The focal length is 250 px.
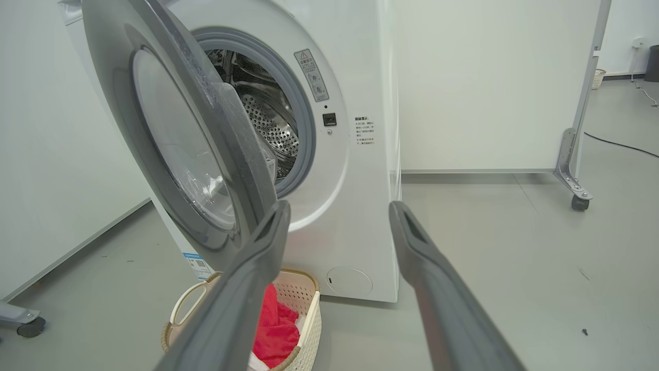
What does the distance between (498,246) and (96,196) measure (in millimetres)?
1340

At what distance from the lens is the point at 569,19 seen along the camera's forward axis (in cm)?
67.5

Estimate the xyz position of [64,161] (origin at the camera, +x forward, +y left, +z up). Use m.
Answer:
(0.819, 0.875, 0.072)

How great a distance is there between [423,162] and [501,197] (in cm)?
30.1

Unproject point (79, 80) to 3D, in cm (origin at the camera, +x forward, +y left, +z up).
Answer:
(84.9, 85.7, 35.8)

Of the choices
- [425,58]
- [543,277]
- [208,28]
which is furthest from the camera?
[425,58]

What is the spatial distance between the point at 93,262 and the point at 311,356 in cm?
100.8

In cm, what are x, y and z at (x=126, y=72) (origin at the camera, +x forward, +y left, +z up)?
(34.5, 27.7, 15.4)

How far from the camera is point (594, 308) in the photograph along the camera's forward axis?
0.494 meters

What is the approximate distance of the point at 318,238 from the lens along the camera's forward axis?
1.718 feet

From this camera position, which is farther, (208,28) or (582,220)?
(582,220)

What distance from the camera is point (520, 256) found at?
648mm

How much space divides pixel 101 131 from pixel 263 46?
937 mm

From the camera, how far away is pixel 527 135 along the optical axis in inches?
34.10

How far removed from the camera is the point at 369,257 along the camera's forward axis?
51.4 centimetres

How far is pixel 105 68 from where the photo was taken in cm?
32.7

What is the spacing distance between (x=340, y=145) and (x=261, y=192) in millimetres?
218

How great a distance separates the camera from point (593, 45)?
27.05 inches

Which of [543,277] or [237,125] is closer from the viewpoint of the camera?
[237,125]

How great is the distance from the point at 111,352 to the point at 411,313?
0.736 m

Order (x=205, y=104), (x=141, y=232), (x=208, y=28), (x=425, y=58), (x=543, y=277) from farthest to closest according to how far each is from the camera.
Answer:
1. (x=141, y=232)
2. (x=425, y=58)
3. (x=543, y=277)
4. (x=208, y=28)
5. (x=205, y=104)

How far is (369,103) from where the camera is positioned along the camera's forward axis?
364mm

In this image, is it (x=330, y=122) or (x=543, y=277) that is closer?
(x=330, y=122)
